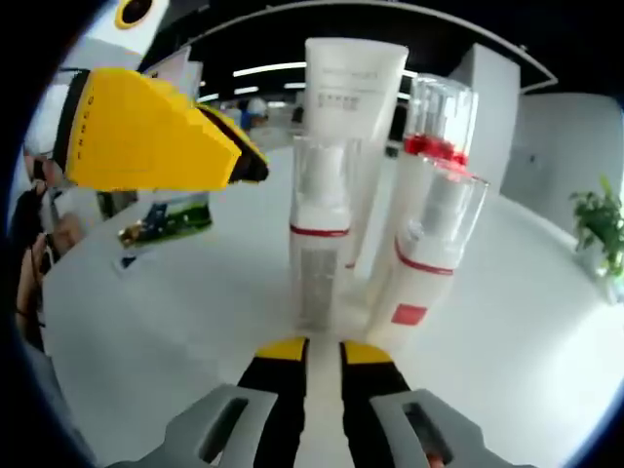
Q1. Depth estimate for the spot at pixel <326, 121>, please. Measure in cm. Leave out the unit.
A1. 10.1

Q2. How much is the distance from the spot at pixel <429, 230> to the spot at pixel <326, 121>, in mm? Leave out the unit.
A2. 80

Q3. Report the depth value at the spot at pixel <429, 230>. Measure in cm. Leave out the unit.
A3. 7.1

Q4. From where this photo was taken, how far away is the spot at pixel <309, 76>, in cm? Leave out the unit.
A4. 9.2

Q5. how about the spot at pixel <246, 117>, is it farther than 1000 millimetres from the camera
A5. yes

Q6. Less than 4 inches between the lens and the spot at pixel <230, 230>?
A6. no

